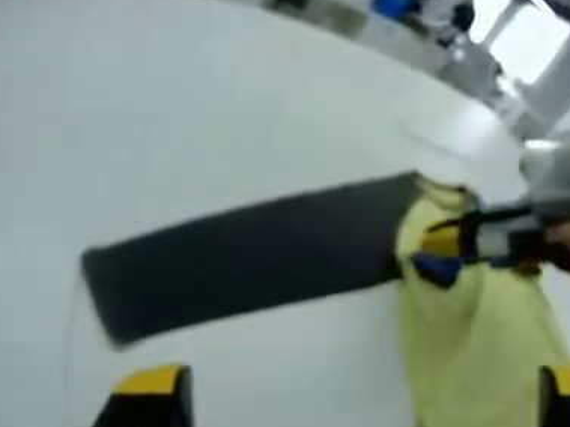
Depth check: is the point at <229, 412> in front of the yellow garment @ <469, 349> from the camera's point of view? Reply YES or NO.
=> YES
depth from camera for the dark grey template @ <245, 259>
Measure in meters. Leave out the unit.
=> 0.292
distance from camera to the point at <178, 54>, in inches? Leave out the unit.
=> 20.5
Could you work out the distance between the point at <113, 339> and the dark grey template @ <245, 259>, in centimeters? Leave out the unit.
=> 14.0
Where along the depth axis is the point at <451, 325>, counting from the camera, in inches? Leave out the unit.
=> 11.8
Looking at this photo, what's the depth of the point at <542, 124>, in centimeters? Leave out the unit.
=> 287.7
